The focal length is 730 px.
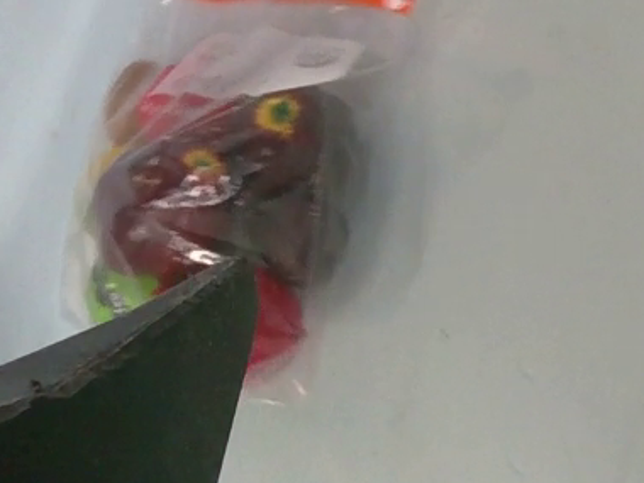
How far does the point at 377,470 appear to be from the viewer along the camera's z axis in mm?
441

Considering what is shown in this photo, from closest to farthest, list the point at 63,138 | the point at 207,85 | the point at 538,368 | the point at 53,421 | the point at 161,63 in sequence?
the point at 53,421, the point at 538,368, the point at 207,85, the point at 161,63, the point at 63,138

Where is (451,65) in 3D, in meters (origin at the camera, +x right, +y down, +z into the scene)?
(0.078, -0.105, 0.425)

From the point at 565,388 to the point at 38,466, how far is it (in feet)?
1.100

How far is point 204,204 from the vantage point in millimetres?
405

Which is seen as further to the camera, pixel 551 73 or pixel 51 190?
pixel 51 190

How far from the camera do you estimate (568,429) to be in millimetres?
373

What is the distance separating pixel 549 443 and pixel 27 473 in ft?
1.124

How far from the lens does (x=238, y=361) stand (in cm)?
14.7

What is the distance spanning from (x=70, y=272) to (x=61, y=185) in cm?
7.4

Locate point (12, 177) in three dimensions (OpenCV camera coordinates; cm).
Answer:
(-24.8, -5.5, 65.9)

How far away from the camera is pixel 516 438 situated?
39.0 cm

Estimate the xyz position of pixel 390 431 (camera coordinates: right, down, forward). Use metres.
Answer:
(0.042, 0.111, 0.436)

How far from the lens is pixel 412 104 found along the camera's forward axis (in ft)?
1.439

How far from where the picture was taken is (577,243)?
37.5cm

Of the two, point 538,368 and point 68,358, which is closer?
point 68,358

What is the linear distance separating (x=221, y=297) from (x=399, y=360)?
312 millimetres

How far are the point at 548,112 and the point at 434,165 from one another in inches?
2.97

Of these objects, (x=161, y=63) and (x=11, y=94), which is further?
(x=11, y=94)

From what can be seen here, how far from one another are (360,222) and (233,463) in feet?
0.594

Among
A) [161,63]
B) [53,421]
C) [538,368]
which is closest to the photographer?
[53,421]

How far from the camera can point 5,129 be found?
2.197ft

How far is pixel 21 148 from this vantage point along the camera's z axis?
25.82 inches
